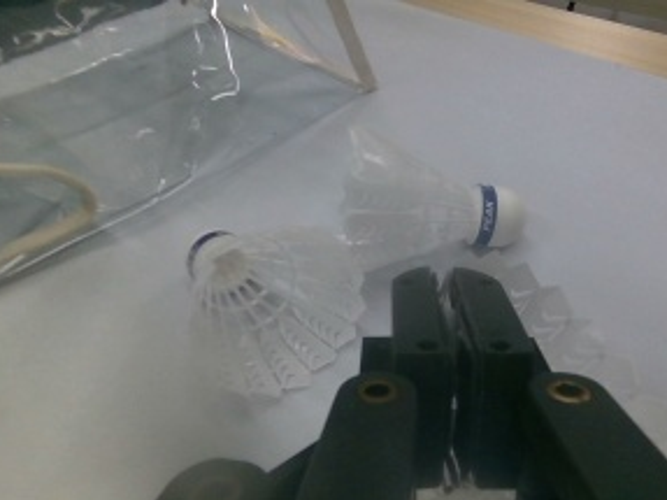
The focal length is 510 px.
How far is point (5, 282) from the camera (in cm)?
23.5
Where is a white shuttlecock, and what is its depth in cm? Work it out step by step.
Position in the image: (275, 280)
Edge pixels: (272, 234), (281, 390)
Size in the image = sqrt((281 - 272)^2 + (390 - 234)^2) = 156 px
Physical size: about 6.0 cm
Depth = focal length * physical size / size in the image = 510 * 6.0 / 156 = 19.6 cm
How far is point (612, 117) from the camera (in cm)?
27.8
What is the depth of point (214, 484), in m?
0.061
